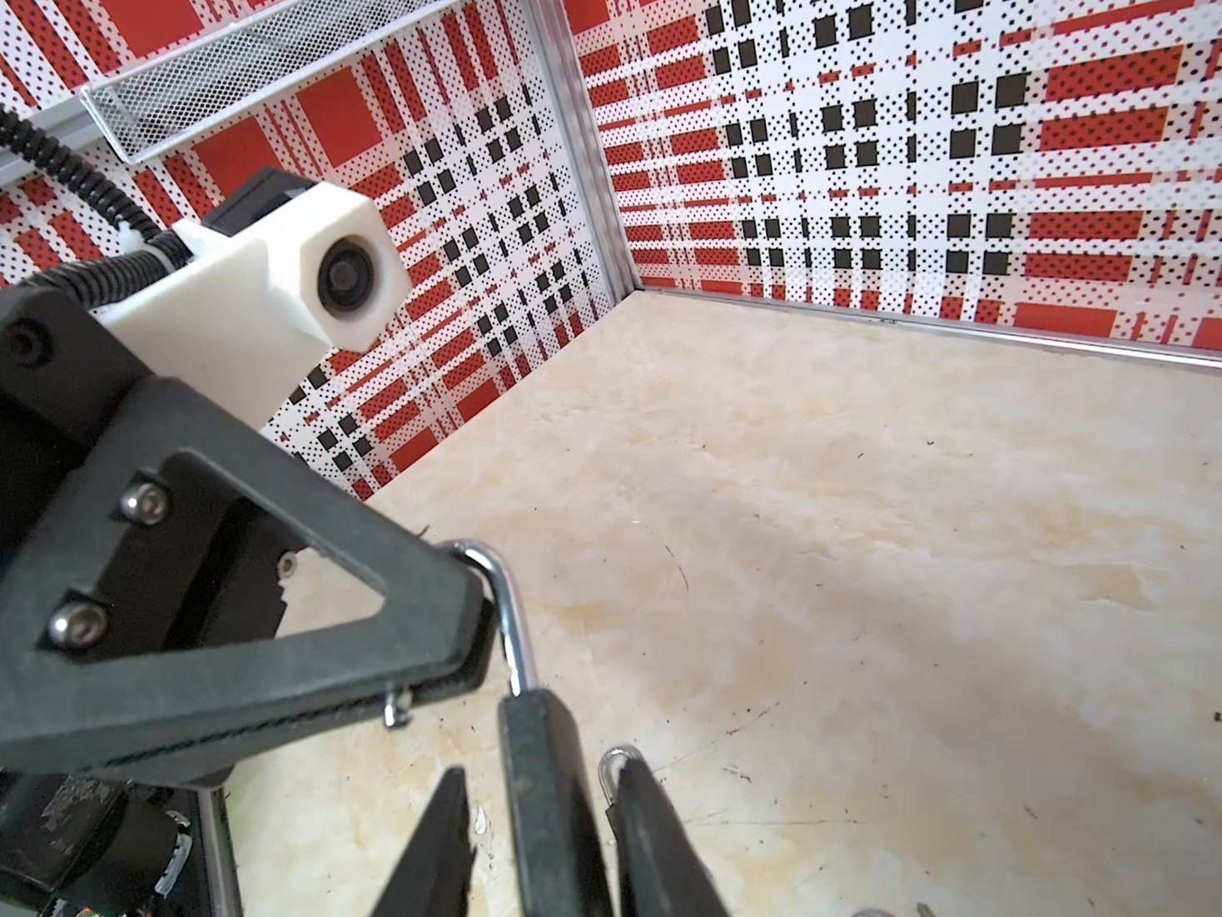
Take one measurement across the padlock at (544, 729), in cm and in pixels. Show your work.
Actual size: about 1.2 cm
Endpoints: (500, 740), (575, 723)
Apparent size = sqrt((575 - 500)^2 + (740 - 723)^2) = 77 px
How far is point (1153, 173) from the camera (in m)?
0.397
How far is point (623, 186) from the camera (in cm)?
77.7
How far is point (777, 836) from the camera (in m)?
0.291
